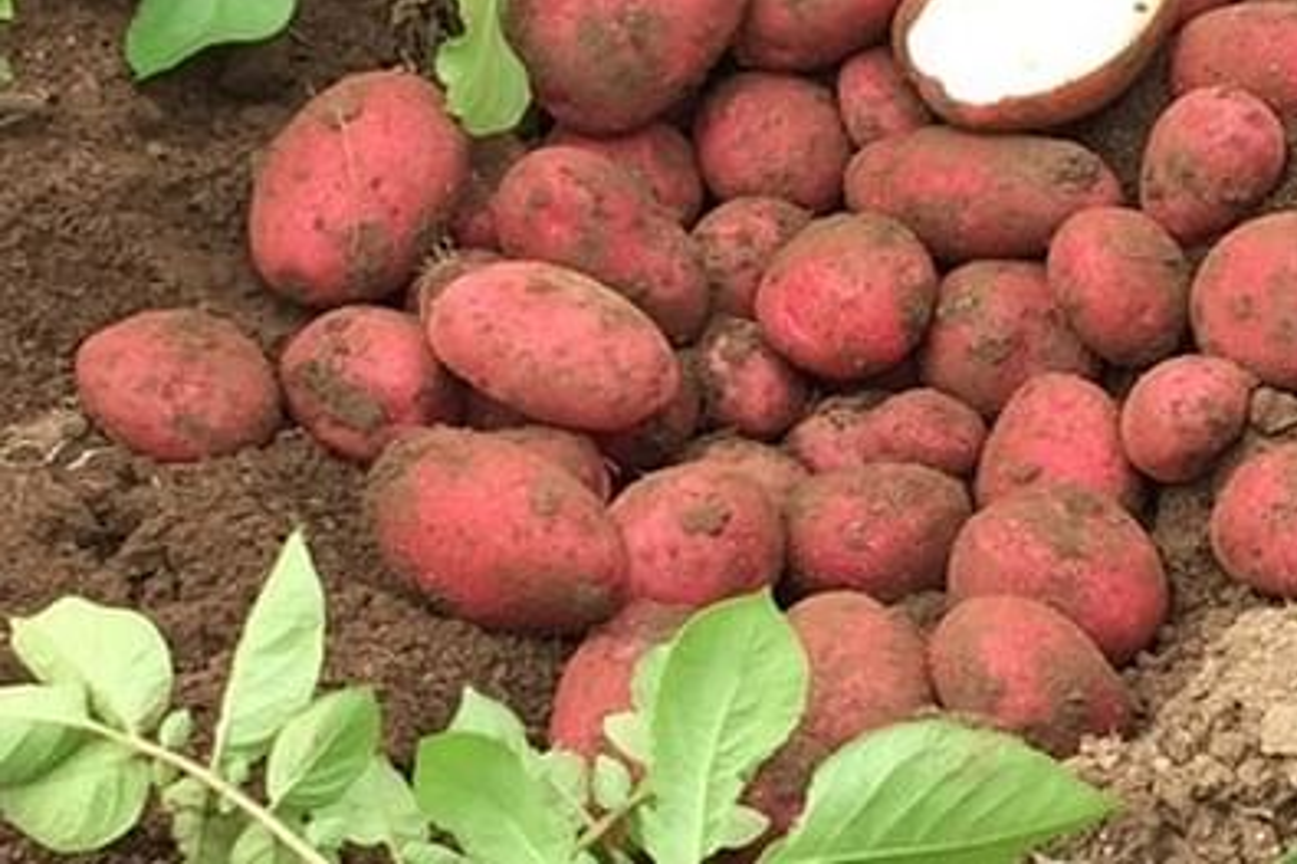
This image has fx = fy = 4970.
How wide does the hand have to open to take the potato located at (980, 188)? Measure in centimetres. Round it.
4 cm.
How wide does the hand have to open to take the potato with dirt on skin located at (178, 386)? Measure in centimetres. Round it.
5 cm.
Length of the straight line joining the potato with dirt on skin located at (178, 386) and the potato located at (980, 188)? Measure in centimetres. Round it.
30 cm.
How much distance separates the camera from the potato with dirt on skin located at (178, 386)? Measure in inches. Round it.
69 in.
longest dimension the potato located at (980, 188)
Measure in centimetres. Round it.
10 cm.
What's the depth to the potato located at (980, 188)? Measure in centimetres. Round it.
183 cm.
